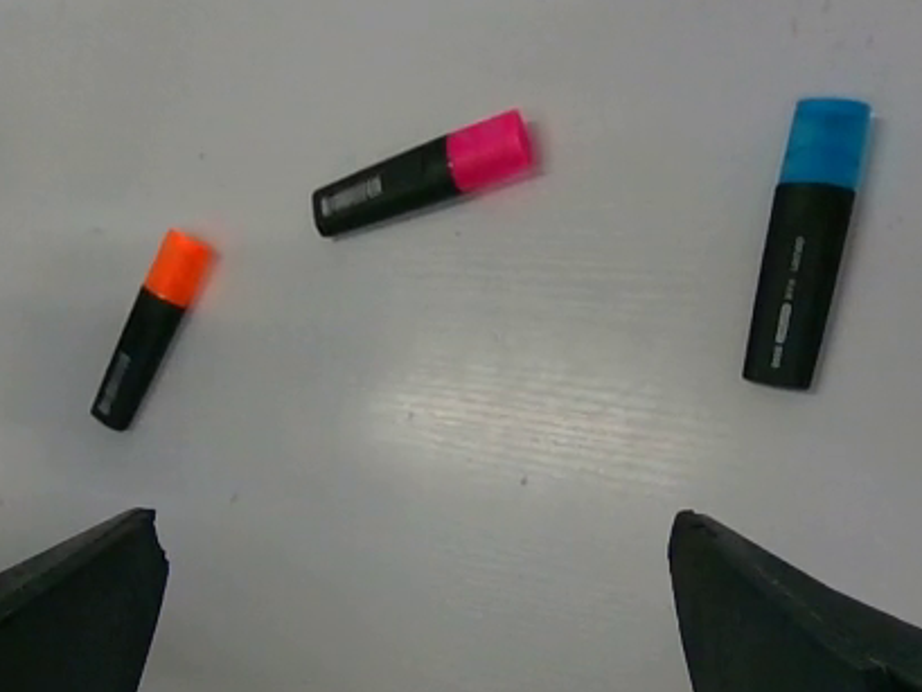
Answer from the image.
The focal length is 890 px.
Edge to edge, the short black pink-capped highlighter near (485, 154) spans 2.5 cm.
Looking at the blue highlighter near (821, 167) and the orange highlighter near (185, 262), what sits nearer the lens is the blue highlighter.
From one end to the other, the short black pink-capped highlighter near (485, 154) is roughly 10.7 cm.
Measured in 3D, the distance from the short black pink-capped highlighter near (485, 154) to the blue highlighter near (821, 167) is 13.2 cm.
The actual length of the blue highlighter near (821, 167) is close to 10.4 cm.
To grasp the blue highlighter near (821, 167), the gripper must open about 2.6 cm.
